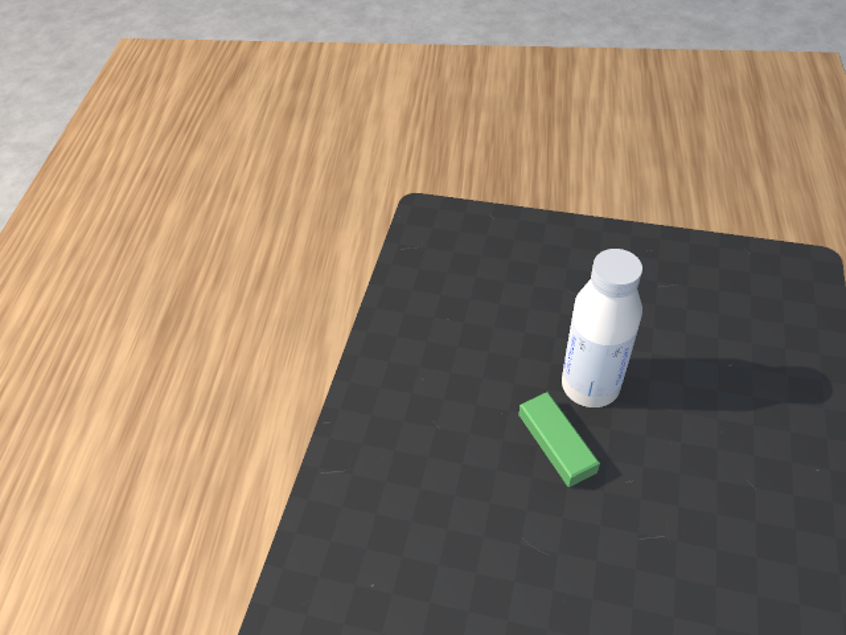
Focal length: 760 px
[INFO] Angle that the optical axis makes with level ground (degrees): 52
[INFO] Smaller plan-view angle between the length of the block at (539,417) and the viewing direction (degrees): 23
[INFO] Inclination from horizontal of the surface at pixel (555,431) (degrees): 0
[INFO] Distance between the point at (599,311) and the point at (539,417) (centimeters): 9.8
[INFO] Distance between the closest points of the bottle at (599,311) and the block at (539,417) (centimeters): 1.8
